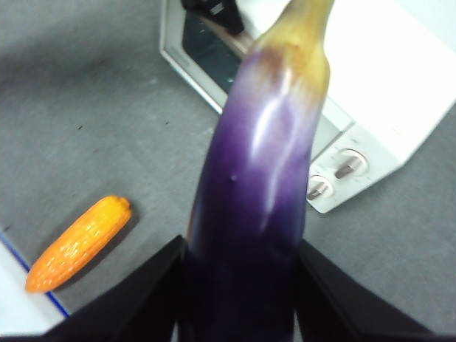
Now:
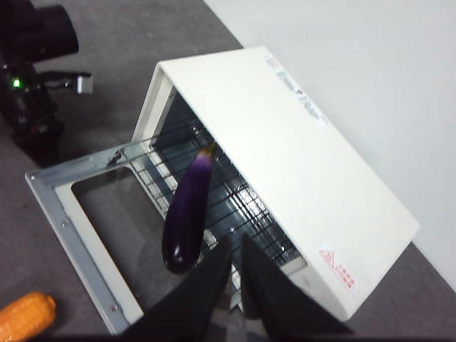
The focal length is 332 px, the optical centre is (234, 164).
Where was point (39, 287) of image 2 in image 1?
[111, 192]
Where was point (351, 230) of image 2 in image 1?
[396, 86]
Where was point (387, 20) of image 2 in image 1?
out of view
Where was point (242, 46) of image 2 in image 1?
out of view
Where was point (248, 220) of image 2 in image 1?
hidden
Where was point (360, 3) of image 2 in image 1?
out of view
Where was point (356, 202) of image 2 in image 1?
[399, 58]
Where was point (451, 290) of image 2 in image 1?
out of view
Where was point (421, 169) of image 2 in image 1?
out of view
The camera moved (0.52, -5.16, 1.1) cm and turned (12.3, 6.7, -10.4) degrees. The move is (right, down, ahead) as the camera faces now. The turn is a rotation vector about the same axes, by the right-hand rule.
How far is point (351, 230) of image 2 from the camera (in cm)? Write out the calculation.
Match in image 1: (396, 86)
Lens distortion: small
Corrected for the turn = (396, 86) rotated by (-12.3, -6.7, 10.4) degrees = (352, 185)
Parallax in y = 185 - 230 = -45 px
Pixels from centre = 185 - 164 = 21 px
Depth = (focal length × move down - pixels from centre × move ahead) / parallax = (332 × (-5.16) - 21 × 1.1) / (-45) = (-1713.12 - 23.1) / (-45) = -1736.22 / (-45) = 38.6 cm
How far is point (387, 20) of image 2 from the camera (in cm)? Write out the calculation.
Match in image 1: out of view, so can't triangulate
Depth by eye ≈ 63.4 cm
